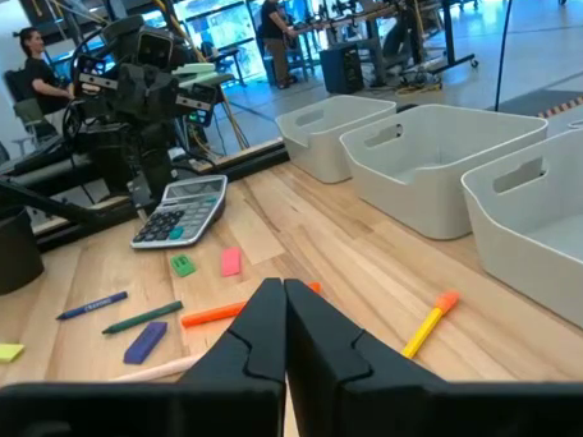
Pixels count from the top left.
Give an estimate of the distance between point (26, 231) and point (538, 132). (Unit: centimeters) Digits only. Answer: 64.8
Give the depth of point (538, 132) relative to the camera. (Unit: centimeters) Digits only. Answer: 39.6
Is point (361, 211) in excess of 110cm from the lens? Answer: No
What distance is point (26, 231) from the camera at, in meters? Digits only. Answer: 0.573
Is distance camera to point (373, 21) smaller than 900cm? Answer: Yes
